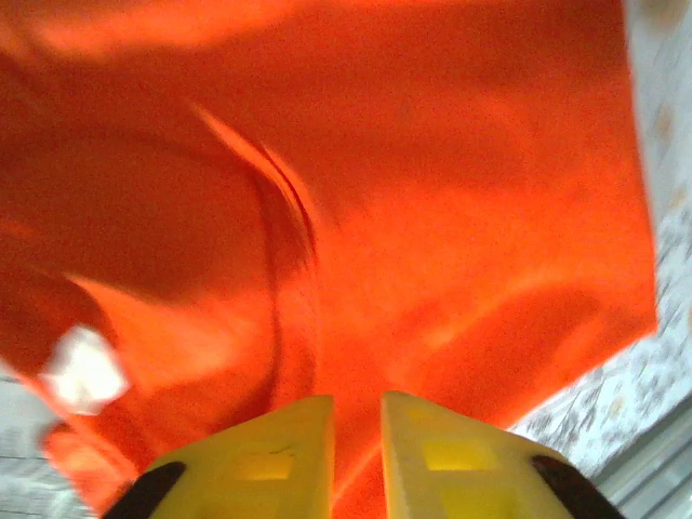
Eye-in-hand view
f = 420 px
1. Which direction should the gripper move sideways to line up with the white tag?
left
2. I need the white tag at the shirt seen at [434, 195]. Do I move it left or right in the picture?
right
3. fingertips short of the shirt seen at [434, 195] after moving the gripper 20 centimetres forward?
no
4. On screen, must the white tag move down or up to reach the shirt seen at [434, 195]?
up
